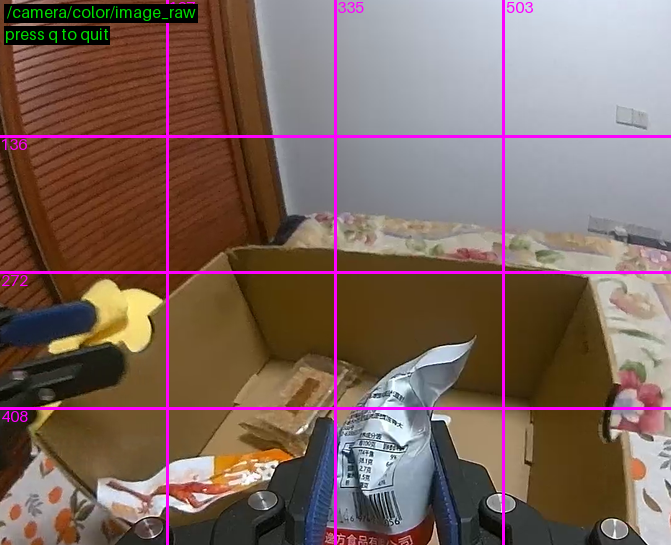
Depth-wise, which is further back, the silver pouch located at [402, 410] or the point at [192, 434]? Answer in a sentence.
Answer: The point at [192, 434] is further away.
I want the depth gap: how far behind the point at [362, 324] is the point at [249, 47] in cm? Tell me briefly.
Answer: Estimated 147 cm.
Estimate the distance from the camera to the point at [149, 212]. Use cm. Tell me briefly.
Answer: 91 cm or so.
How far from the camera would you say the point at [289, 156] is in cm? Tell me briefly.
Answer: 227 cm from the camera.
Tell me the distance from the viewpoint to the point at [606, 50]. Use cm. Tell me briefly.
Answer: Around 123 cm.
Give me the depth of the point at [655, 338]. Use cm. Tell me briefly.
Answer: 65 cm, roughly.
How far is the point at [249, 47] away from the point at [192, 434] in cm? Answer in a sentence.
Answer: I get 206 cm.
